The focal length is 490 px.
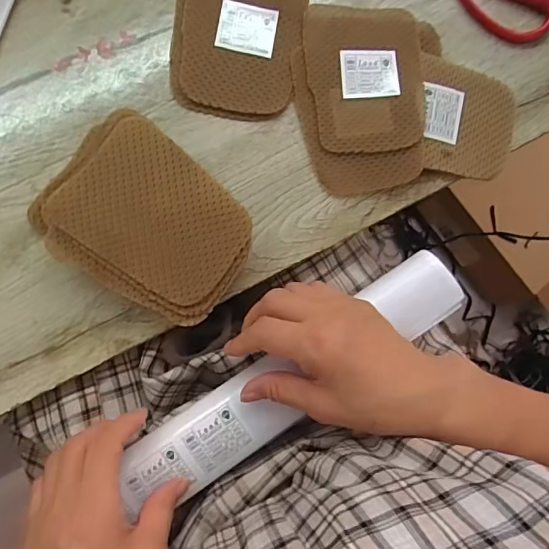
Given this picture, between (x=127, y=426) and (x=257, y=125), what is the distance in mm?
242

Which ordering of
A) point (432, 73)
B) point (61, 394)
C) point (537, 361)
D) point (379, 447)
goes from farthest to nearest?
point (537, 361) > point (432, 73) > point (61, 394) > point (379, 447)

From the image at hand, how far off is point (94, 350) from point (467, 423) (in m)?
0.255

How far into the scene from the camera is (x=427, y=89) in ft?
1.306

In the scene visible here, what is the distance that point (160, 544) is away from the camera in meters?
0.276

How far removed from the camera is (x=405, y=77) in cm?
39.0

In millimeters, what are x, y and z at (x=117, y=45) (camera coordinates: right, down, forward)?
(-123, -179, 380)

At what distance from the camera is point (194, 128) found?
378mm

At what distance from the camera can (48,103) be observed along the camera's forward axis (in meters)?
0.366

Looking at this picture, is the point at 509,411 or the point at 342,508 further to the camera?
the point at 509,411

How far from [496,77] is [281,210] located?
22.1 centimetres

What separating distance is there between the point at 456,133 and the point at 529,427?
0.231 m

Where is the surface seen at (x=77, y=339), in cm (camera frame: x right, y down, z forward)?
(-14.3, 4.7, 34.9)

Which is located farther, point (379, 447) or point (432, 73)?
point (432, 73)

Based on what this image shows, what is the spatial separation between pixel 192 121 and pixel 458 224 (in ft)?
2.134

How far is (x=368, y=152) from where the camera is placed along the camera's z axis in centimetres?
38.3

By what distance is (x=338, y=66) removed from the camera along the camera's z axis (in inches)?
15.38

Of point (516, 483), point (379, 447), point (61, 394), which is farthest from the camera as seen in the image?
point (61, 394)

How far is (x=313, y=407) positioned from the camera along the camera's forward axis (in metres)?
0.292

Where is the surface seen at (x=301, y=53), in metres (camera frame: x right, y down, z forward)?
(0.021, -0.176, 0.389)

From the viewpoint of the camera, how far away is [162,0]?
15.28 inches

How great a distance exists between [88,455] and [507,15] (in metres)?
0.472
